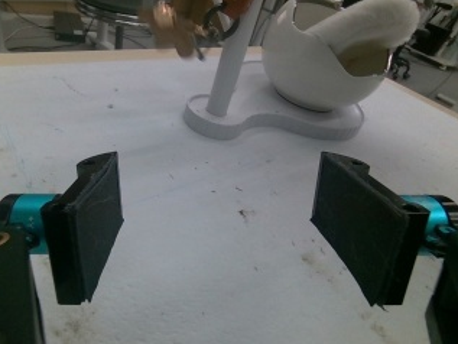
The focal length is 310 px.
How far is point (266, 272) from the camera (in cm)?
18.6
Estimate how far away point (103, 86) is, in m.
0.31
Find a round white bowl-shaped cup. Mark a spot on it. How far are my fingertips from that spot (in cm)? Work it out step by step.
Where the fingertips would meet: pixel (217, 191), depth ≈ 11.4 cm
Round white bowl-shaped cup: pixel (312, 81), depth ≈ 30.8 cm
Ahead = object depth − fingertip depth = 30.8 − 11.4 = 19.4 cm
Right of the fingertips ≈ 11.1 cm
Down from the fingertips ≈ -9.5 cm
Distance = √(ahead² + right² + down²) = √(19.4² + 11.1² + (-9.5)²) = 24.3 cm
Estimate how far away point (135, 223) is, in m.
0.19
